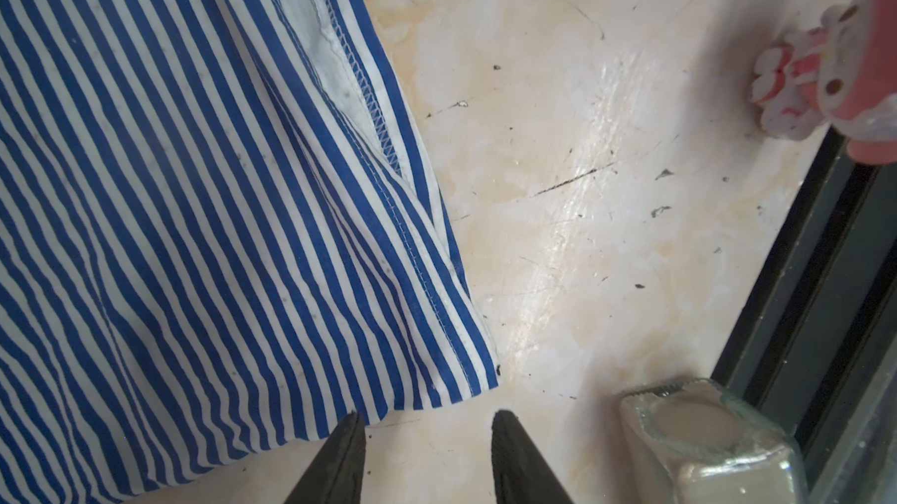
(1) Does the end effector need a leftward or rightward shift to align with the pink figurine at (x=812, y=70)?
Solution: right
(2) Tool frame: the striped cloth at (x=206, y=286)'s up/down offset from the tool axis in cm? Digits only. Use signs: + is up.
Solution: 0.8
(3) how much up/down does the arm need to go, in the gripper frame, to face the pink figurine at (x=812, y=70) straight on
(Unit: cm) Digits only. Count up as positive.
Solution: 8.8
(4) How much do the fingers need to go left or right to get in line with the striped cloth at (x=206, y=286) in cm? Digits only. Use signs: + is right.
Solution: -9.5
(5) After going 10 centimeters forward, am I still short of the striped cloth at (x=206, y=286)? (Y/N)
Solution: N.
(6) Along the viewing direction, how far away is the pink figurine at (x=812, y=70) in cm? Digits only.
Solution: 11.4
